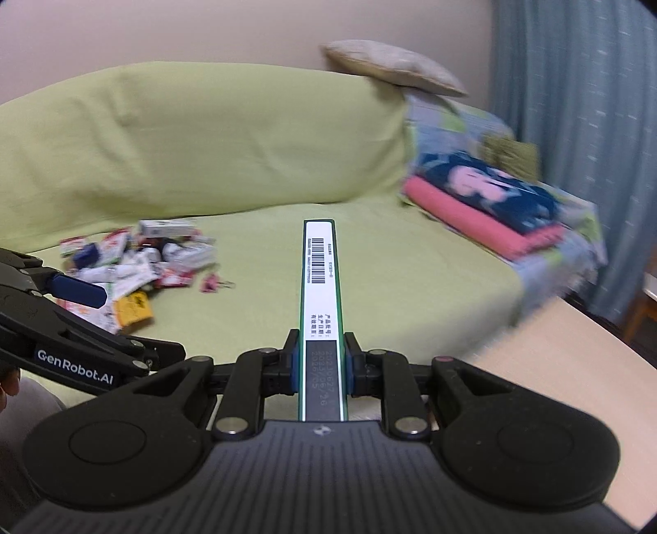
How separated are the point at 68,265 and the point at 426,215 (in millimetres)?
922

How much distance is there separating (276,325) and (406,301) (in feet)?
0.677

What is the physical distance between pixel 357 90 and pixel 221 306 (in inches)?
27.42

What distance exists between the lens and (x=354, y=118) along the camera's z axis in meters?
0.789

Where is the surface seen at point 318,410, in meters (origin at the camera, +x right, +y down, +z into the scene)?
(-0.002, 0.046, 0.094)

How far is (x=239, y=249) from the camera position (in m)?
0.593

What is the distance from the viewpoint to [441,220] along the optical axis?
0.816 m

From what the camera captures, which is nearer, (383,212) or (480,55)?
(383,212)

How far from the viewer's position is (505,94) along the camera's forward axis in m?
1.177

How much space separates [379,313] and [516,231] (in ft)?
1.553

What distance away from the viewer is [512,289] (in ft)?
1.893

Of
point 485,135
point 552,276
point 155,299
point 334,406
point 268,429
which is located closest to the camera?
point 268,429

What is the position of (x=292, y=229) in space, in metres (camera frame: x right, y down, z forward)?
(-0.075, -0.093, 0.689)

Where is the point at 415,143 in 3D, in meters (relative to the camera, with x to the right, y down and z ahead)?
(0.280, -0.395, 0.869)

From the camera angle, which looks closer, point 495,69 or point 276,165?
point 276,165

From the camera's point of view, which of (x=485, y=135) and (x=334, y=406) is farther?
(x=485, y=135)

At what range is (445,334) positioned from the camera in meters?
0.453

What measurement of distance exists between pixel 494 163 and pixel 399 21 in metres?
0.728

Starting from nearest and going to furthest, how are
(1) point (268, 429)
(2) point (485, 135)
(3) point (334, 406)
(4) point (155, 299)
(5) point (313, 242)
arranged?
(1) point (268, 429) → (3) point (334, 406) → (5) point (313, 242) → (4) point (155, 299) → (2) point (485, 135)

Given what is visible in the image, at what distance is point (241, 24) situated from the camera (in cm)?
75.0

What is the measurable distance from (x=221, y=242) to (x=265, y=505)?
62.3 centimetres

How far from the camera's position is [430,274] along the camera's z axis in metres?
0.554

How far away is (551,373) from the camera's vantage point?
269mm
